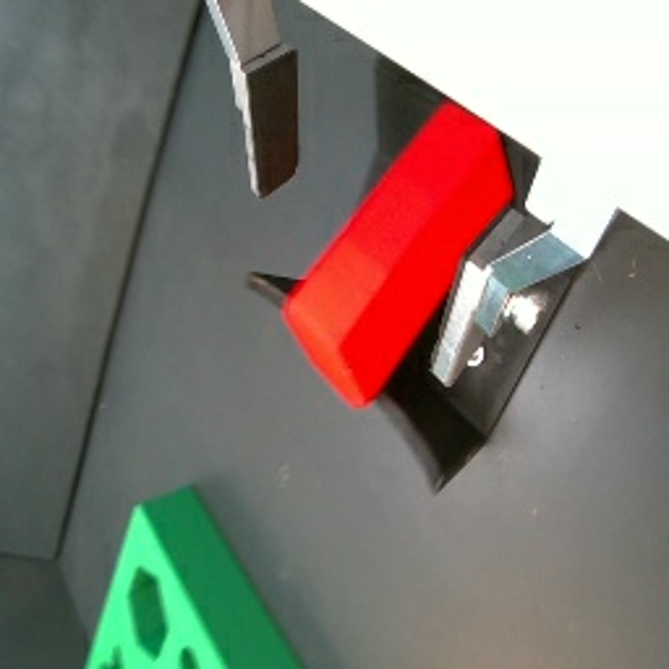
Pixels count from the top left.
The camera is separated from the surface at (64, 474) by 0.46 m.
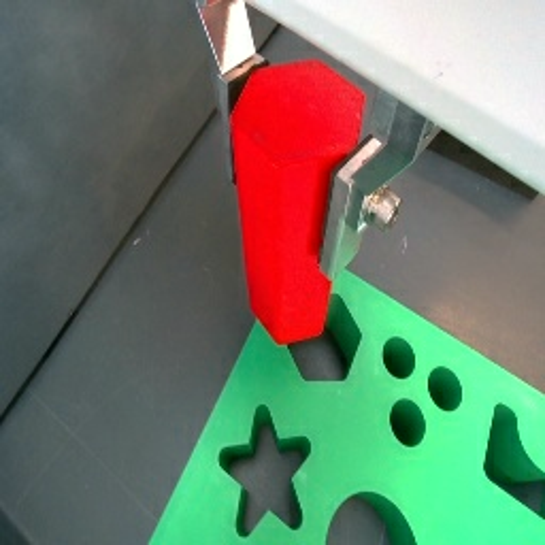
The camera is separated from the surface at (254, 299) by 0.18 m.
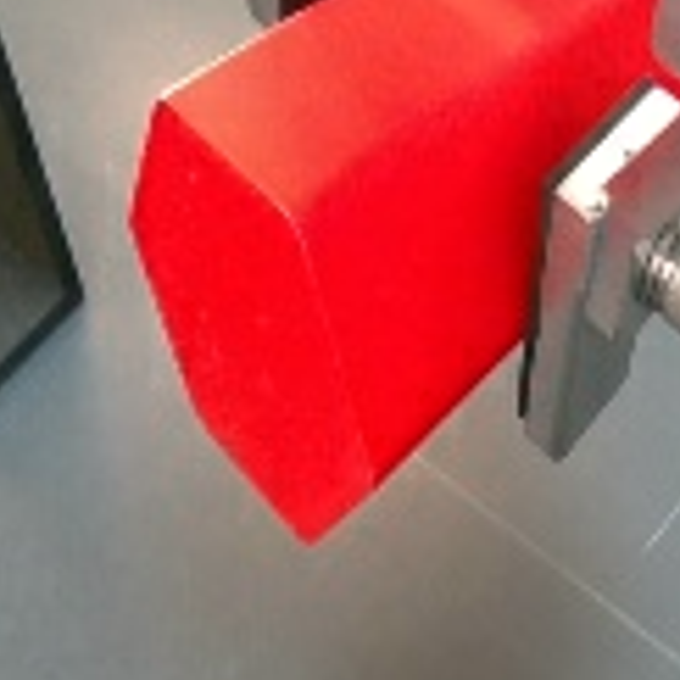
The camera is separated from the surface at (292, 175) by 0.11 m.
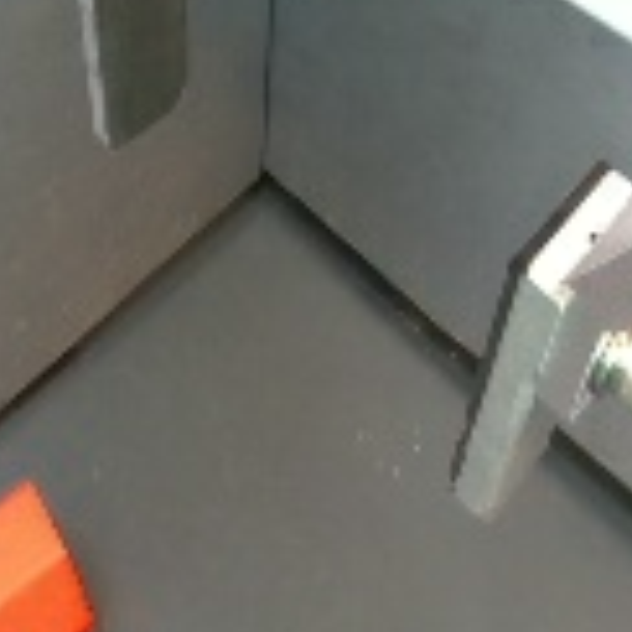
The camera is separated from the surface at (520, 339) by 0.12 m.
